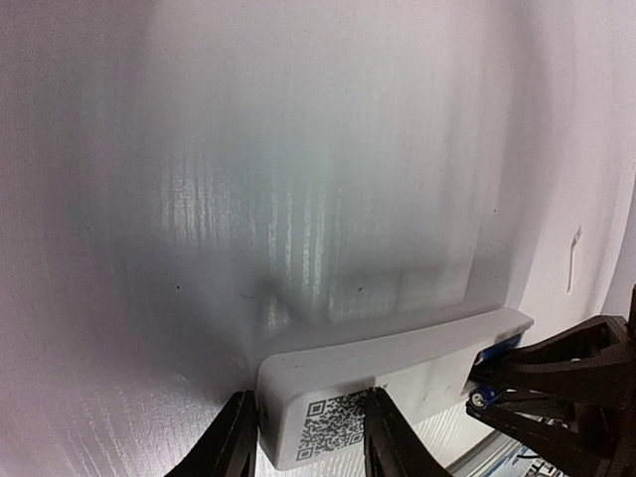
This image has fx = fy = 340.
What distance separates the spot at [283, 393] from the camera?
8.3 centimeters
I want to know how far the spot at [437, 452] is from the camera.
19.3 centimeters
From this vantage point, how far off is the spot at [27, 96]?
4.9 centimeters
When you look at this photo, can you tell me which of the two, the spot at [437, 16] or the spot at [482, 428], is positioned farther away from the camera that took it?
The spot at [482, 428]
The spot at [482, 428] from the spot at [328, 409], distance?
23.6 centimeters
